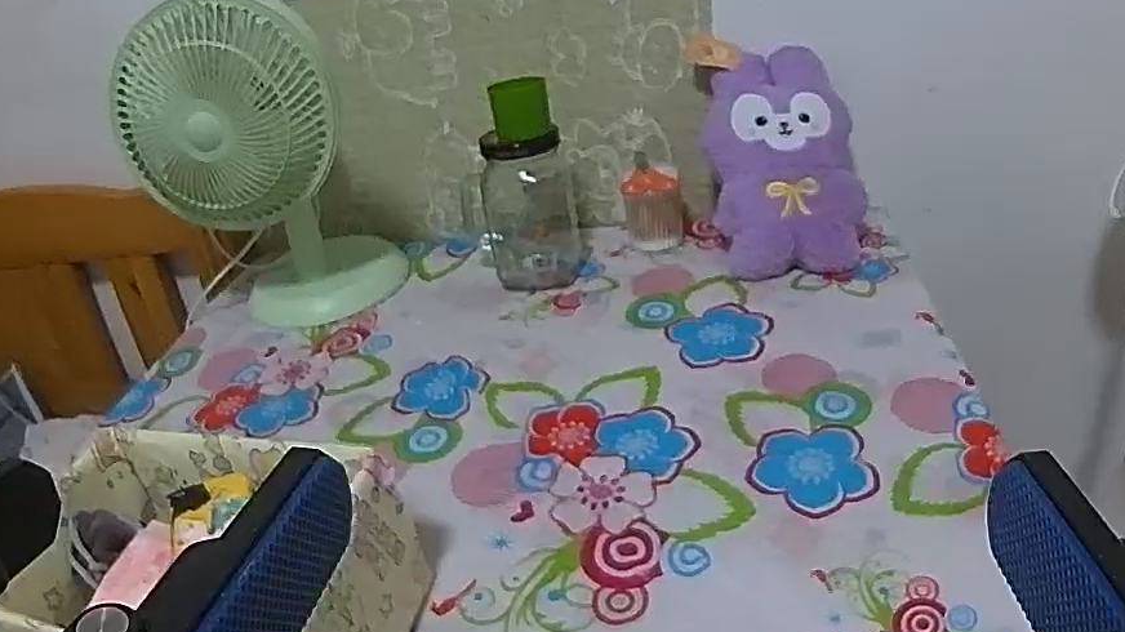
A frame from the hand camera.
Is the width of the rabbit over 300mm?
No
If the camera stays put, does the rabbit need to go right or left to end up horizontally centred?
Left
